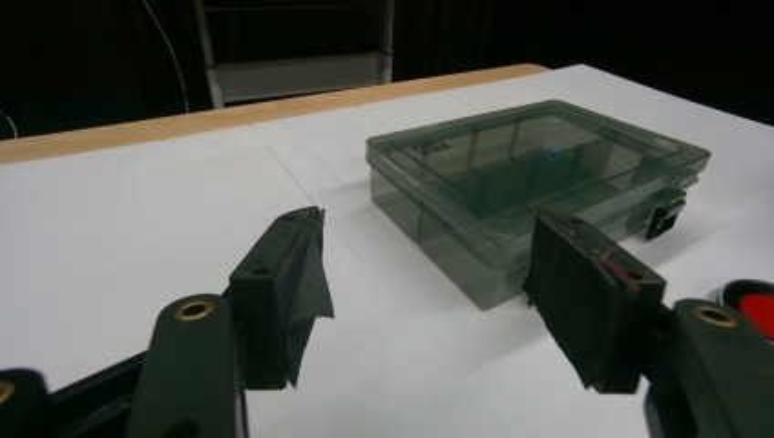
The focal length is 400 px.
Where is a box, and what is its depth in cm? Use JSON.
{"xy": [641, 168], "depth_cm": 24.4}
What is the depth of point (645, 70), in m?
1.12
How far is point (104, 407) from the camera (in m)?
0.06
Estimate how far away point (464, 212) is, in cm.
20.5
